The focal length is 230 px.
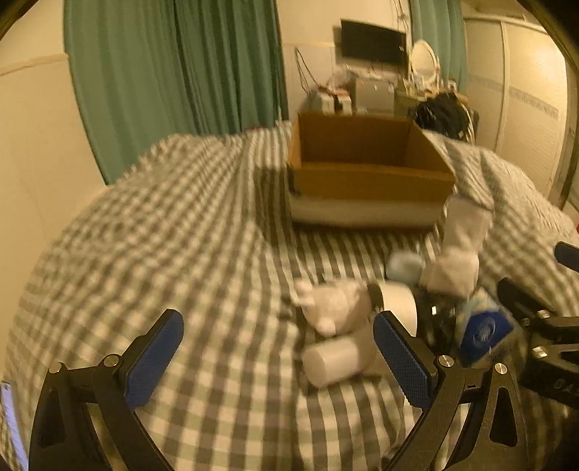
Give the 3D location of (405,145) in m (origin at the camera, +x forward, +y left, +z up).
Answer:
(0.387, -0.228, 0.176)

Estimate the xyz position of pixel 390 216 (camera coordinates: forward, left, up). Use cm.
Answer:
(28.8, -13.5, 2.6)

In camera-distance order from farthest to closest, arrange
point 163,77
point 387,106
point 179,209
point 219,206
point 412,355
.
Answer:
point 387,106, point 163,77, point 219,206, point 179,209, point 412,355

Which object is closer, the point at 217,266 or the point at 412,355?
the point at 412,355

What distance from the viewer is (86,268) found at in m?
0.139

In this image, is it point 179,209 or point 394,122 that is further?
point 394,122

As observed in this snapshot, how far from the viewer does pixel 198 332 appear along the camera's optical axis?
0.462ft

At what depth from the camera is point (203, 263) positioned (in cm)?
20.7

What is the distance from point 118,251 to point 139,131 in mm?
1166

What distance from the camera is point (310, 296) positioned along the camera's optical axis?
0.190 metres

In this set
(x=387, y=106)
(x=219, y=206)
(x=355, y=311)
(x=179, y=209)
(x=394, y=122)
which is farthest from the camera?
(x=387, y=106)

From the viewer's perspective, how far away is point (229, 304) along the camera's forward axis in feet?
0.558

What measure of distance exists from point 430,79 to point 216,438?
2981 mm

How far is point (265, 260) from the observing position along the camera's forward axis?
0.259m

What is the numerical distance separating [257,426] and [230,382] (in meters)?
0.035

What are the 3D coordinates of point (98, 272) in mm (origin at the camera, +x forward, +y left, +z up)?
(139, 155, -28)

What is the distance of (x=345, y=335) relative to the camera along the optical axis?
0.175m

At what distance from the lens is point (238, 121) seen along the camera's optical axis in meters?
2.127

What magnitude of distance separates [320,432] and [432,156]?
371 mm

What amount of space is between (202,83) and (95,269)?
7.527 ft

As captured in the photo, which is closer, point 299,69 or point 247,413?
point 247,413

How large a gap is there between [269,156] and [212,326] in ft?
1.258

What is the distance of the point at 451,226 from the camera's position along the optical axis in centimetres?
21.9
